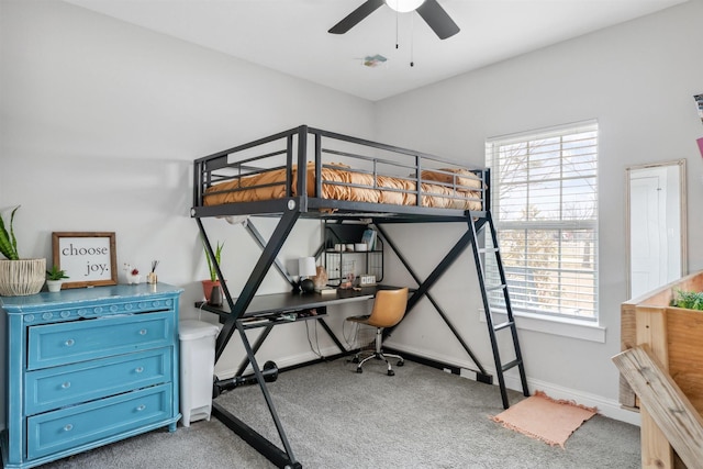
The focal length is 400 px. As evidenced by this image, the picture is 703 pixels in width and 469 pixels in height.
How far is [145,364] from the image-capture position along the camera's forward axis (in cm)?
244

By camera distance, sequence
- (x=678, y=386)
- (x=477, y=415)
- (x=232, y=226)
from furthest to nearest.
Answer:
(x=232, y=226), (x=477, y=415), (x=678, y=386)

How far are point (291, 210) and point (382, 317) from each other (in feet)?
5.84

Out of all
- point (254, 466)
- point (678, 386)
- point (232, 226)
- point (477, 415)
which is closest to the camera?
point (678, 386)

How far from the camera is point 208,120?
321cm

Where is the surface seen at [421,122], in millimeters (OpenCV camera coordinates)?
(699, -1124, 4020)

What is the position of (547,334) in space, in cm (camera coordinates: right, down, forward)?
(153, 78, 312)

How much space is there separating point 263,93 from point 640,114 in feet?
9.49

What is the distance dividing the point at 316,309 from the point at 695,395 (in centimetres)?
251

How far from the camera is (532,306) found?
129 inches

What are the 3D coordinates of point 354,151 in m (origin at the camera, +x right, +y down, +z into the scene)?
(0.03, -0.89, 4.28)

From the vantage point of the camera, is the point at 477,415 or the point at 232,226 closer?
the point at 477,415

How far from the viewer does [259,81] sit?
3.53m

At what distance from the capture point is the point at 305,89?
3.86 m

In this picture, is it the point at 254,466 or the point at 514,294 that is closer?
the point at 254,466

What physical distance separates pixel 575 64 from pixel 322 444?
3175 millimetres

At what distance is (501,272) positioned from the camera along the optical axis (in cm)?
329

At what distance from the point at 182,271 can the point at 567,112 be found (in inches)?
124

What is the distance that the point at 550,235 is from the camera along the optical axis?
10.4ft

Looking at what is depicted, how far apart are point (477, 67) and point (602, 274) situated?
2.00 m

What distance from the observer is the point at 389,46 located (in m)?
3.16

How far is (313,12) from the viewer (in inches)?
105

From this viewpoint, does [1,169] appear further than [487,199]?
No
